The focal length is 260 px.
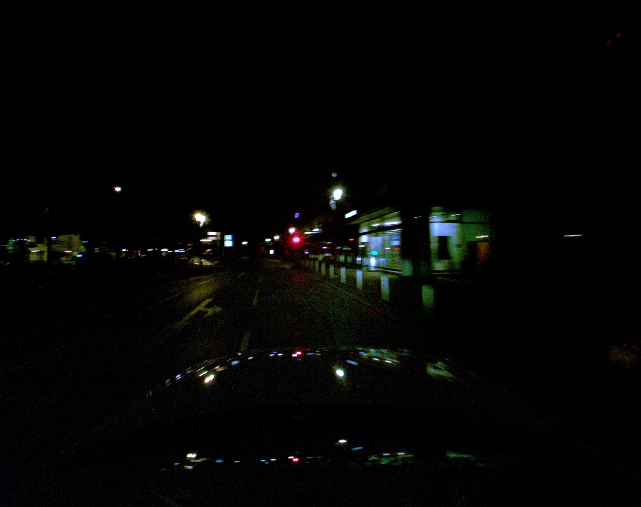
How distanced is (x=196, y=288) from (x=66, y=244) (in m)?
52.3

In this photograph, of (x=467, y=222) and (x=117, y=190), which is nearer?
(x=467, y=222)

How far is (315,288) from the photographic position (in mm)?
10402

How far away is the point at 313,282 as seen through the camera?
12.5m

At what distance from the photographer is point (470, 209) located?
522 inches

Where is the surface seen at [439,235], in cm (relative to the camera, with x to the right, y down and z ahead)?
(671, -101, 1453)

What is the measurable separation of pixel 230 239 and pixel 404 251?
2585 centimetres

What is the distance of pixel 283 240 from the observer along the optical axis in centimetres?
7255

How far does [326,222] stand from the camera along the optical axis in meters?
24.3

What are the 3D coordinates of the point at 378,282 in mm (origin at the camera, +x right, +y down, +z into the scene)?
(2498, 1213, 11151)

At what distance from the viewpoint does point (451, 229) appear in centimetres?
1384

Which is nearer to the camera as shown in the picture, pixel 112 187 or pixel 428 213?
pixel 428 213

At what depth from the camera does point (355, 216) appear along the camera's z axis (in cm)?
1592

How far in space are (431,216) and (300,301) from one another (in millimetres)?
8456

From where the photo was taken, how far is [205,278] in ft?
51.9

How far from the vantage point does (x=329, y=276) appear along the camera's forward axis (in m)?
13.8

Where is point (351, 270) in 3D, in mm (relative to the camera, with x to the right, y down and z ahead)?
(2105, 1168, 17545)

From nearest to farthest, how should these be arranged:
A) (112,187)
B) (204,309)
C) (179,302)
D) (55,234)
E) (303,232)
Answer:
(204,309) → (179,302) → (55,234) → (112,187) → (303,232)

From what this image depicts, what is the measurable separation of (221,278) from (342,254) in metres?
11.9

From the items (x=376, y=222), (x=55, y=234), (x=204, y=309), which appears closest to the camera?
(x=204, y=309)

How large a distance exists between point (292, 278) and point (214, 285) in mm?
4149

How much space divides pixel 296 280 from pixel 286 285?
204 cm

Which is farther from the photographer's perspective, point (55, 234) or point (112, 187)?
point (112, 187)
